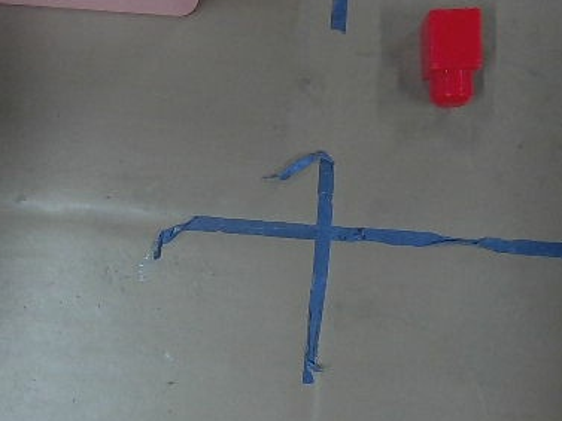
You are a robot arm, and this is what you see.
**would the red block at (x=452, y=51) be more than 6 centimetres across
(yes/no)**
No.

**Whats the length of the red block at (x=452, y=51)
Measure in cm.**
Approximately 5.9 centimetres.

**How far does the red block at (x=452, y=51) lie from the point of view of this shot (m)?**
Approximately 0.426 metres.

